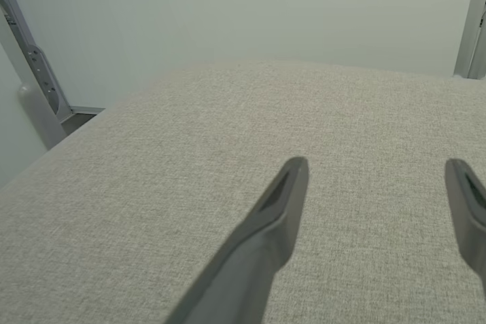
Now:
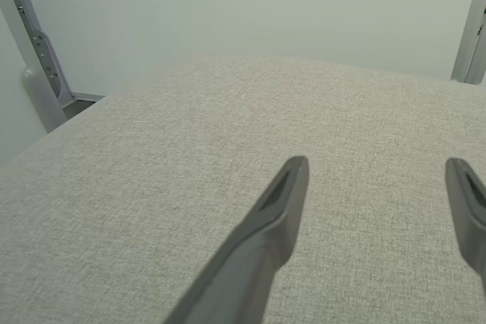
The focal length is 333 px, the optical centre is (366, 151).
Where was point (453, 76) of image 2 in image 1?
[456, 71]
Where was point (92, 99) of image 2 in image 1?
[91, 112]
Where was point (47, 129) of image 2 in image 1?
[46, 146]
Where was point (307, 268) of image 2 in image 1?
[319, 292]
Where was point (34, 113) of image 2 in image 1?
[32, 130]
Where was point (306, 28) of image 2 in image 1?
[304, 30]
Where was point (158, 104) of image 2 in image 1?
[155, 118]
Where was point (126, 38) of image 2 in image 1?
[122, 48]
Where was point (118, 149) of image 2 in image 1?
[114, 169]
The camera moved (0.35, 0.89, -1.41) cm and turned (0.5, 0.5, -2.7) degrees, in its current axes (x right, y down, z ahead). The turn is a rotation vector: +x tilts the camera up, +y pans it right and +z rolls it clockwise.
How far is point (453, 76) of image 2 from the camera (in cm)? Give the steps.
In image 1: (456, 71)
Lens distortion: small
With the camera's turn undone = (456, 71) rotated by (-0.5, -0.5, 2.7) degrees = (456, 78)
Disparity in x = 456 − 453 = 3 px, too small to triangulate
Depth by eye ≈ 76.5 cm
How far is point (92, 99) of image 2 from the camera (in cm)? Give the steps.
In image 1: (91, 112)
Lens distortion: too large to triangulate
Depth by eye ≈ 84.4 cm
